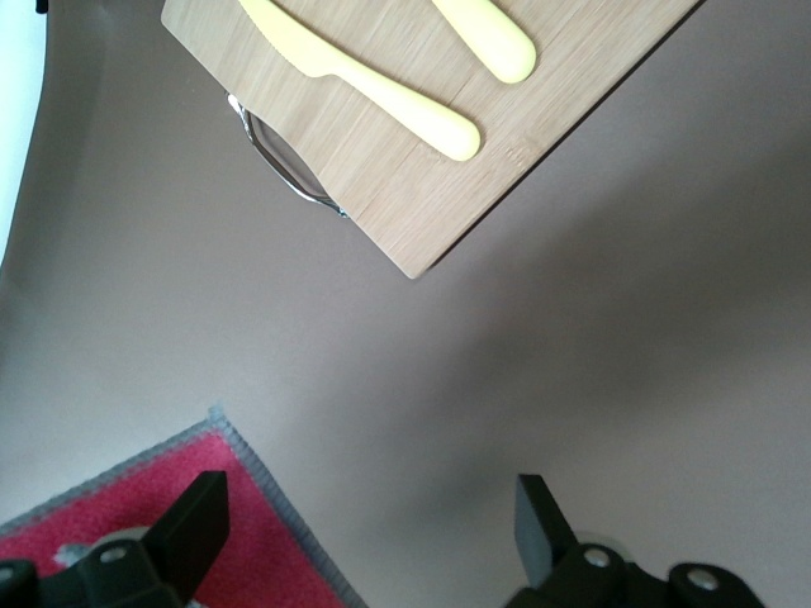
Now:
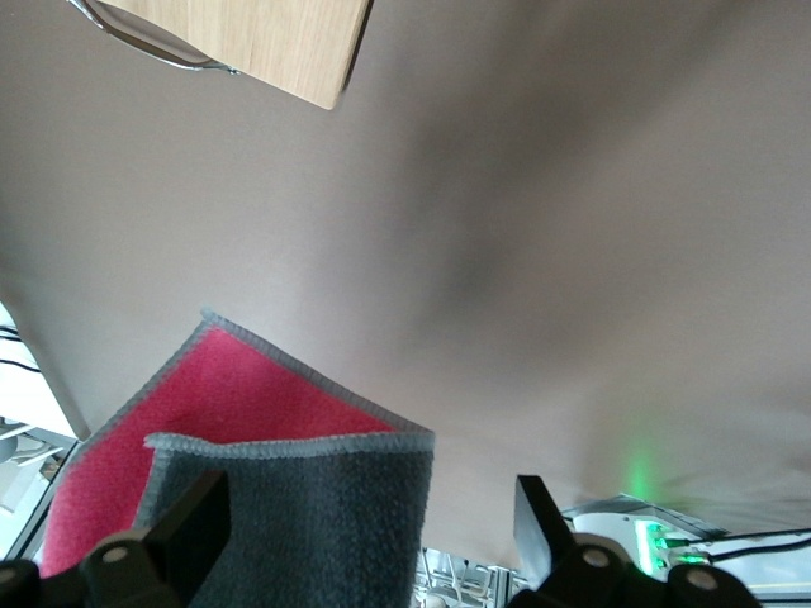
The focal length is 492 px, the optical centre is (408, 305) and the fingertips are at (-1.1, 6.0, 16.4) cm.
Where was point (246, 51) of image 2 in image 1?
[363, 203]
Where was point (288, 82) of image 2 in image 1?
[385, 242]
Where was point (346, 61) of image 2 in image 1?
[445, 248]
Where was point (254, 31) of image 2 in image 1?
[379, 191]
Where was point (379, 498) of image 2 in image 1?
out of view
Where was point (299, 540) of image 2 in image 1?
out of view
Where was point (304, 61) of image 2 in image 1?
[410, 231]
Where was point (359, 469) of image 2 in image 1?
out of view
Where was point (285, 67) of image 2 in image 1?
[390, 230]
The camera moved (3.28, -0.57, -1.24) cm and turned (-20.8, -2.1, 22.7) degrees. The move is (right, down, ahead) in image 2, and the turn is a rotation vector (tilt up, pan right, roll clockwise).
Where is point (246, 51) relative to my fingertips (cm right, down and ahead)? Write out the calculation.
Match in image 1: (363, 203)
Lens distortion: small
Without the rotation = (363, 203) rotated by (20.8, 2.1, -22.7) degrees = (296, 25)
Shift in x = 296 - 246 = 50 px
Pixels from centre = 296 - 408 = -112 px
Depth = (focal length * move right - pixels from centre * move ahead) / shift = (492 * 3.28 - (-112) * (-1.24)) / 50 = (1613.76 - 138.88) / 50 = 1474.88 / 50 = 29.5 cm
Right of the camera: about -9.8 cm
Down from the camera: about -15.5 cm
Offset = (right, down, depth) - fingertips = (-9.8, -15.5, 29.5) - (-1.1, 6.0, 16.4) = (-8.7, -21.5, 13.1) cm
Between the fingers? no
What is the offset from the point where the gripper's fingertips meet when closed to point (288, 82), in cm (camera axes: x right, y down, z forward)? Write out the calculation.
Match in image 1: (385, 242)
Lens distortion: small
Without the rotation = (385, 242) rotated by (20.8, 2.1, -22.7) degrees = (338, 61)
Shift in x = 338 - 288 = 50 px
Pixels from centre = 338 - 408 = -70 px
Depth = (focal length * move right - pixels from centre * move ahead) / shift = (492 * 3.28 - (-70) * (-1.24)) / 50 = (1613.76 - 86.8) / 50 = 1526.96 / 50 = 30.5 cm
Right of the camera = (x - centre x) * depth / focal length = (288 - 408) * 30.5 / 492 = -7.4 cm
Down from the camera = (y - centre y) * depth / focal length = (82 - 305) * 30.5 / 492 = -13.8 cm
Offset = (right, down, depth) - fingertips = (-7.4, -13.8, 30.5) - (-1.1, 6.0, 16.4) = (-6.3, -19.8, 14.1) cm
Between the fingers? no
